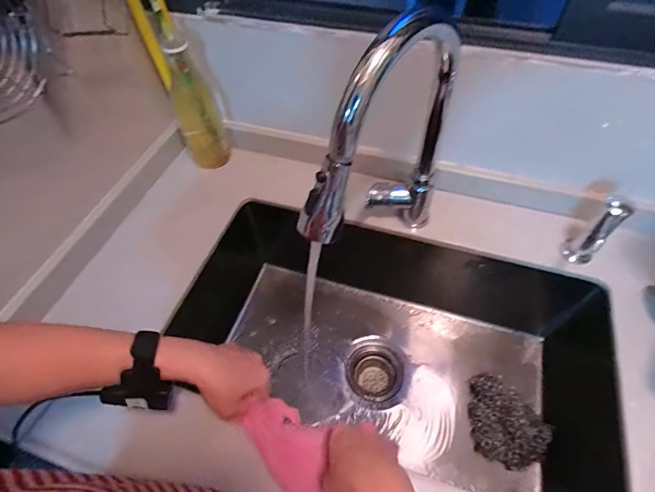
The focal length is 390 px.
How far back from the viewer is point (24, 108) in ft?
1.414

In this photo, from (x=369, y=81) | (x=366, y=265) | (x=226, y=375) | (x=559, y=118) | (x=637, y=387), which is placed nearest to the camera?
(x=369, y=81)

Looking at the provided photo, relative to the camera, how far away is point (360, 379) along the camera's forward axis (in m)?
0.789

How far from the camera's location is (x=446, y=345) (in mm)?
762

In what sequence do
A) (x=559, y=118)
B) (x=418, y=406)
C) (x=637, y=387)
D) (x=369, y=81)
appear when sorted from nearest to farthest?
(x=369, y=81)
(x=637, y=387)
(x=559, y=118)
(x=418, y=406)

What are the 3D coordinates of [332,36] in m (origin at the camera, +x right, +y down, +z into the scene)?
(0.008, -0.326, 0.599)

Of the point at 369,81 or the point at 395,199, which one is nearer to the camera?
the point at 369,81

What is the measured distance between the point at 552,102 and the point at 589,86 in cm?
5.0

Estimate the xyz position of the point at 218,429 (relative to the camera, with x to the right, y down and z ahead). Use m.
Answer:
(-0.144, 0.243, 0.510)

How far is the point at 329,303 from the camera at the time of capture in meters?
0.812

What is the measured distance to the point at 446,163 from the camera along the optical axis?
26.58 inches

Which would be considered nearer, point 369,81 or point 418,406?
point 369,81

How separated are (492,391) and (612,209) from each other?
35.3 cm

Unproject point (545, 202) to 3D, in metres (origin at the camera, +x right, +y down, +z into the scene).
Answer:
(0.370, -0.073, 0.656)

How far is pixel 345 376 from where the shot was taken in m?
0.732

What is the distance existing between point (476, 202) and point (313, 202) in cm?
41.4

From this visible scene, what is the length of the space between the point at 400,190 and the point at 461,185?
14.4cm

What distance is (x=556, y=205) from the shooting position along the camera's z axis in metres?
0.649

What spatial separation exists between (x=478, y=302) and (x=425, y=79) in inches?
23.29

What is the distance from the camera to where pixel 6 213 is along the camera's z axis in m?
0.552

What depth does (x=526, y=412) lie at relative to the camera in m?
0.640

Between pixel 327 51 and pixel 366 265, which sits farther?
pixel 366 265

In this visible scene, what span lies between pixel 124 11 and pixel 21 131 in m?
0.197
